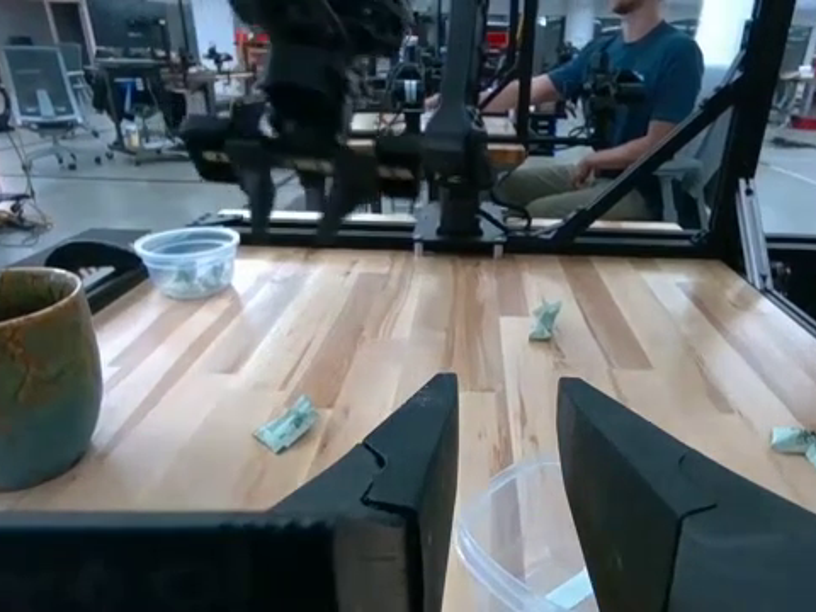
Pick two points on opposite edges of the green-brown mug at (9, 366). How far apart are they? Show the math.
Actual span ≈ 13.5 cm
Endpoints: (9, 269), (9, 488)
Span in the image = 488 - 269 = 219 px
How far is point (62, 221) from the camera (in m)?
3.158
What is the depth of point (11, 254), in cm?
288.9
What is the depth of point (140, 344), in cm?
49.6
